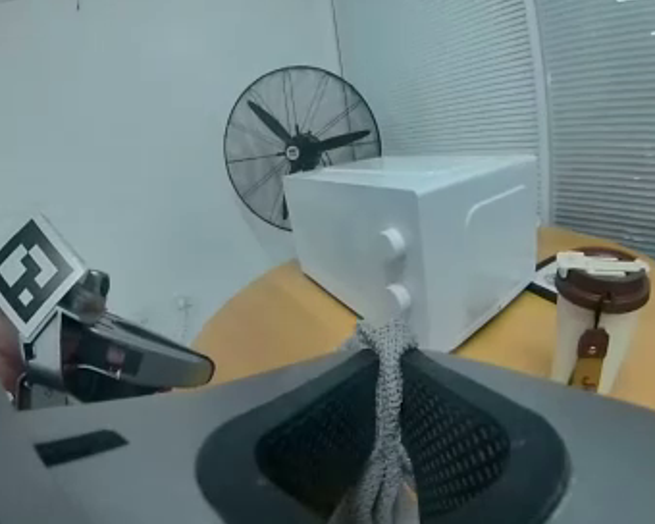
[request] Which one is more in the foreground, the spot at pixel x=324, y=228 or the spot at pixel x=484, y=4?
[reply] the spot at pixel x=324, y=228
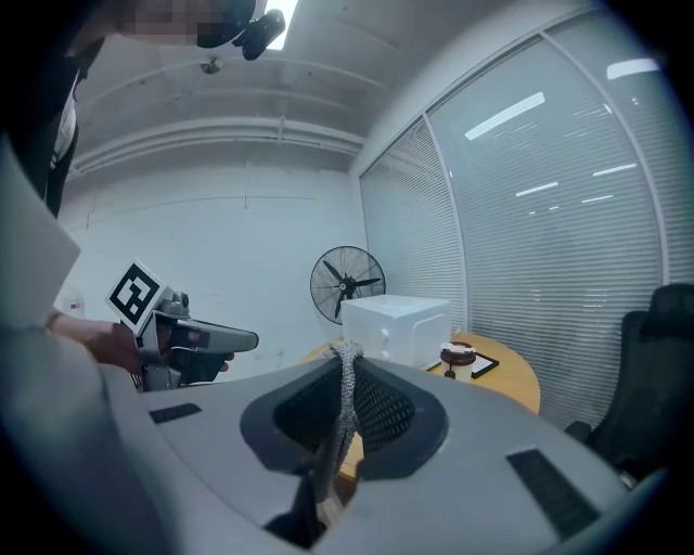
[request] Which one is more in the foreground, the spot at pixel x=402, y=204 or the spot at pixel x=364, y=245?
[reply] the spot at pixel x=402, y=204
